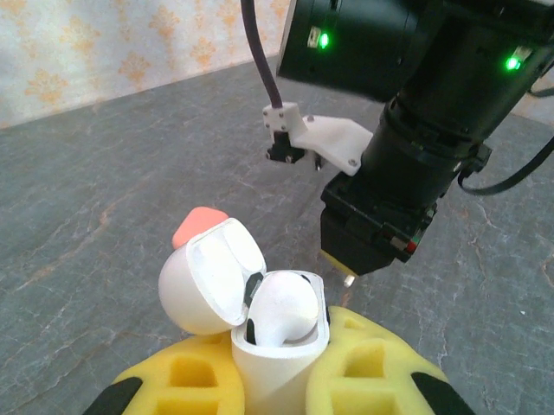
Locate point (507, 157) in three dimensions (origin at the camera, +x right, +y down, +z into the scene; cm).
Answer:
(33.9, -7.3, 48.6)

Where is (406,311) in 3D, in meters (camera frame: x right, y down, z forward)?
(0.114, 0.089, 0.290)

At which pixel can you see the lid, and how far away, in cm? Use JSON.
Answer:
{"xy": [212, 277], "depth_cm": 7.2}

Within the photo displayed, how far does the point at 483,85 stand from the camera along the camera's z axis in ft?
0.509

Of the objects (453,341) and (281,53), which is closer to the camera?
(281,53)

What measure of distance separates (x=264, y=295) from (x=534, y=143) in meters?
0.619

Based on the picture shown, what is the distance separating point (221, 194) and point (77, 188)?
0.168m

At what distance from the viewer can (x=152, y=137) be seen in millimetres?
487

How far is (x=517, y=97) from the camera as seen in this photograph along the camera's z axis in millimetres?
161

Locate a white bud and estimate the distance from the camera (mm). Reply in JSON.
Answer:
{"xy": [286, 305], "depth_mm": 71}

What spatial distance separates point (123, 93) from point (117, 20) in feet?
0.377

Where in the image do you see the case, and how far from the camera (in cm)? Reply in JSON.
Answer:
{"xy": [260, 372], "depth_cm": 6.5}

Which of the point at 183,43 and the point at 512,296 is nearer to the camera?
the point at 512,296

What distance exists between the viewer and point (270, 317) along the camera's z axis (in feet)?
0.234

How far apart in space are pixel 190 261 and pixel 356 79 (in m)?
0.126

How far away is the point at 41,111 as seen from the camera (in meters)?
0.523

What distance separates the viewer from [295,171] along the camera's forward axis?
0.438m

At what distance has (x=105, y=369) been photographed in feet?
0.800

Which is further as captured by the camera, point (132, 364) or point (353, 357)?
point (132, 364)

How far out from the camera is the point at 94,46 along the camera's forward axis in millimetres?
533
